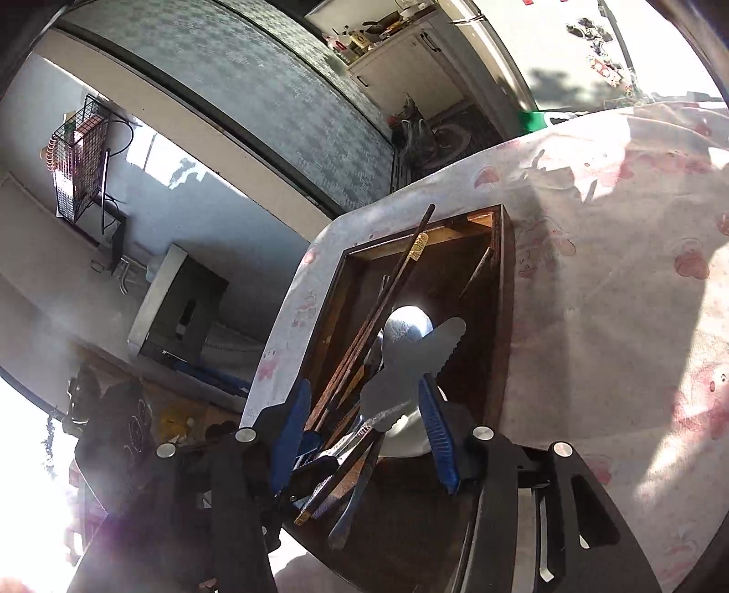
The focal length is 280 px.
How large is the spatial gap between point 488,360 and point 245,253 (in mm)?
793

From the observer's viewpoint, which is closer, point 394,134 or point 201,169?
point 201,169

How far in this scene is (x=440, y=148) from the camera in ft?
4.760

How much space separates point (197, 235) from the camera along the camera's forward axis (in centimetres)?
72.6

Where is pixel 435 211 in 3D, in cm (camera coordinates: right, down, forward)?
(7.6, -10.1, 27.5)

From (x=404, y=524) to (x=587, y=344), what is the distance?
155 millimetres

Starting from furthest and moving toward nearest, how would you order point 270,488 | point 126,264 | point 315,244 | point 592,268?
1. point 126,264
2. point 315,244
3. point 592,268
4. point 270,488

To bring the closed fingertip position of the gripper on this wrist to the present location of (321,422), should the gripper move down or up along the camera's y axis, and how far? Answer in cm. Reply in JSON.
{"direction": "down", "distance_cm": 5.2}

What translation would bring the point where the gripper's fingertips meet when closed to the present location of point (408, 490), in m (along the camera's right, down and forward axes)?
(0.027, 0.078, 0.017)

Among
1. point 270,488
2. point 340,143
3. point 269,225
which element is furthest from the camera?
point 340,143

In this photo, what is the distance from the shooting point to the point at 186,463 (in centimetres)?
6.4

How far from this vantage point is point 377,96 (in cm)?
153.5

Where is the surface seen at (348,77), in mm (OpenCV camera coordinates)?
(-103, -1589, 1447)

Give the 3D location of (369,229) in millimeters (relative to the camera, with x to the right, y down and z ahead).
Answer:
(7, -99, 347)

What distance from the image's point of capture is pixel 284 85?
902 millimetres

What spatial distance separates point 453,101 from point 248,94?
145.4 centimetres

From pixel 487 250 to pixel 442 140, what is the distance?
5.537 ft

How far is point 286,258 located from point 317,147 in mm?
504

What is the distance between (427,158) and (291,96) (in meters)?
0.883

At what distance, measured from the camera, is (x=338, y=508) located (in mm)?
170

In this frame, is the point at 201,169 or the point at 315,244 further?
the point at 201,169

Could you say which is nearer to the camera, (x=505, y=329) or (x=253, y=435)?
(x=253, y=435)

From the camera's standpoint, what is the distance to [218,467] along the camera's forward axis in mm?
61

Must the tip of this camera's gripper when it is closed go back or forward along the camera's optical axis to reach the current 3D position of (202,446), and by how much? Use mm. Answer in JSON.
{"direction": "back", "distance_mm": 56}

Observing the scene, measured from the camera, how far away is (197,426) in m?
0.985

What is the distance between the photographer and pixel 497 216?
7.13 inches

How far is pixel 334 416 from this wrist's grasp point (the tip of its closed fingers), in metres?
0.092
